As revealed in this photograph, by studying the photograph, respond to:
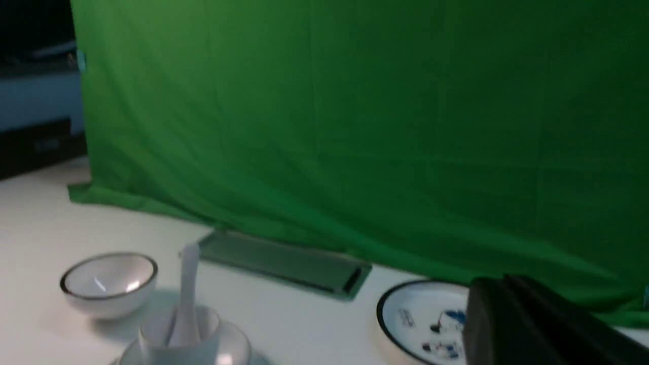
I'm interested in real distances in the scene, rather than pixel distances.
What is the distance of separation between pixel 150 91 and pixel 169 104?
45 millimetres

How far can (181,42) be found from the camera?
79.3 centimetres

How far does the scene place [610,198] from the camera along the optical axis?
60.3 cm

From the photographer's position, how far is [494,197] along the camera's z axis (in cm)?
66.2

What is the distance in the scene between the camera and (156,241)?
791mm

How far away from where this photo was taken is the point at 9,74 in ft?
3.637

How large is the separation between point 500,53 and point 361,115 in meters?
0.212

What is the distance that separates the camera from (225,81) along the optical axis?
0.781 meters

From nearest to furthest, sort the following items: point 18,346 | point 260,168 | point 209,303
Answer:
point 18,346 → point 209,303 → point 260,168

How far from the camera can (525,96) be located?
60.4cm

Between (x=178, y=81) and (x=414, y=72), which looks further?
(x=178, y=81)

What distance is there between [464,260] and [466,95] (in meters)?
0.250

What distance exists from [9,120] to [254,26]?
80.0cm

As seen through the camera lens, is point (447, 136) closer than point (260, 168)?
Yes

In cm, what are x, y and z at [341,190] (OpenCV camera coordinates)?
(1.3, -0.1, 75.5)

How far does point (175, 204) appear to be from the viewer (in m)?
0.886

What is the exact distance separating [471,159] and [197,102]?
0.479 meters

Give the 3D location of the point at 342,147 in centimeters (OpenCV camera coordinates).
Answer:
(1.3, -6.9, 73.3)

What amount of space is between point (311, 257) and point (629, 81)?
50.7cm

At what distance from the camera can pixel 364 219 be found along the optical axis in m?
0.754

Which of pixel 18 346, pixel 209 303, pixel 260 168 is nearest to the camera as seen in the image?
pixel 18 346

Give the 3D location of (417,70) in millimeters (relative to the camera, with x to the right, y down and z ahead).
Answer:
(117, -170, 650)
